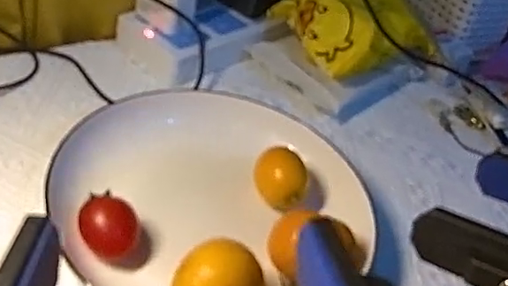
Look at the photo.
### To pick up the red cherry tomato at column 106, row 220, how wide is it across, in mm?
Around 33 millimeters, I'd say.

### Which of the orange fruit at column 219, row 281 and the red cherry tomato at column 106, row 220 is the camera farther from?
That's the red cherry tomato.

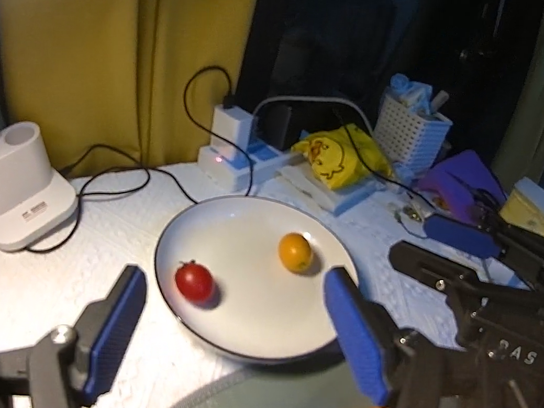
### To pick up the orange fruit at column 294, row 251, how wide is it across, in mm?
Around 29 millimeters, I'd say.

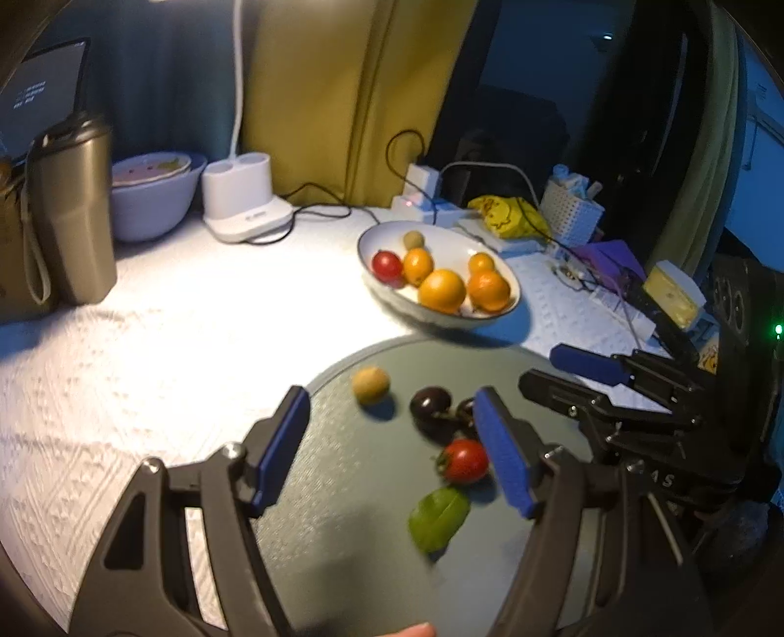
### To pick up the small yellow fruit at column 371, row 381, how wide is it across, in mm?
Around 24 millimeters, I'd say.

